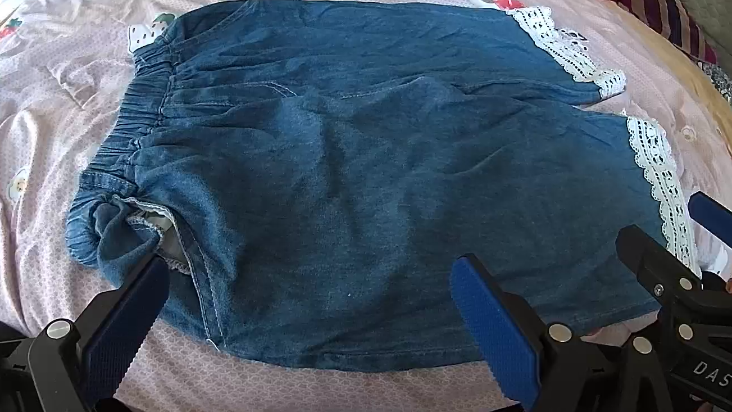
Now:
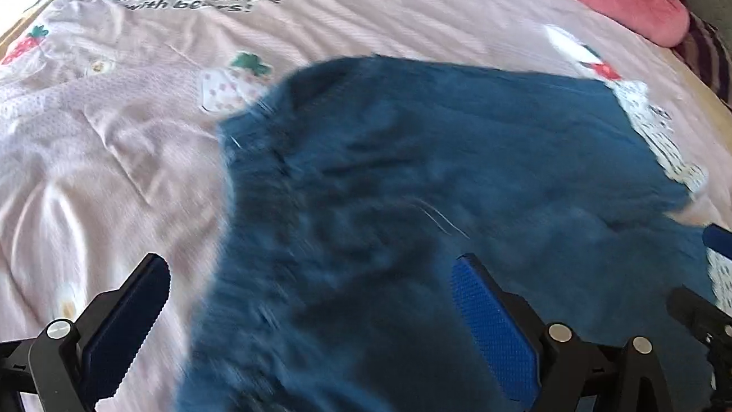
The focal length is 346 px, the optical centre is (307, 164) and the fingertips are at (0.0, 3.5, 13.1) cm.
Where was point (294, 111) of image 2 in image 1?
[186, 38]
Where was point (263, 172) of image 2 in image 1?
[157, 73]
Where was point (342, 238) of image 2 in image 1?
[201, 102]
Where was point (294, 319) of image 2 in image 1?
[153, 143]
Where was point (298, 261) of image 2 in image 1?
[165, 114]
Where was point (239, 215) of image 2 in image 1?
[130, 93]
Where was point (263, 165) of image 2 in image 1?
[158, 70]
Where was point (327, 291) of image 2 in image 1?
[180, 128]
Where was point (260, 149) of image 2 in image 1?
[158, 62]
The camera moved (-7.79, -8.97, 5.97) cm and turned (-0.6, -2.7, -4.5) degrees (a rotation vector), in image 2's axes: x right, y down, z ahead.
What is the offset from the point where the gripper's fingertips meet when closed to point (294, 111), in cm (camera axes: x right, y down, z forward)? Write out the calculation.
Same point in image 1: (186, 38)
Lens distortion: too large to triangulate
Depth by eye ~ 23.1 cm
Right of the camera = (x - centre x) * depth / focal length = (294 - 307) * 23.1 / 346 = -0.9 cm
Down from the camera = (y - centre y) * depth / focal length = (111 - 164) * 23.1 / 346 = -3.5 cm
From the fingertips = (right, down, depth) - fingertips = (-0.9, -3.5, 23.1) - (0.0, 3.5, 13.1) = (-0.9, -7.0, 10.0) cm
Would the fingertips close on that exact spot? no
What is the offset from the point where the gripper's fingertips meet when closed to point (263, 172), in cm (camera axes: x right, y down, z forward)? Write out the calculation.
Same point in image 1: (157, 73)
Lens distortion: too large to triangulate
Depth by eye ~ 20.1 cm
Right of the camera = (x - centre x) * depth / focal length = (263 - 307) * 20.1 / 346 = -2.6 cm
Down from the camera = (y - centre y) * depth / focal length = (172 - 164) * 20.1 / 346 = 0.5 cm
From the fingertips = (right, down, depth) - fingertips = (-2.6, 0.5, 20.1) - (0.0, 3.5, 13.1) = (-2.6, -3.0, 7.0) cm
Would the fingertips close on that exact spot? no
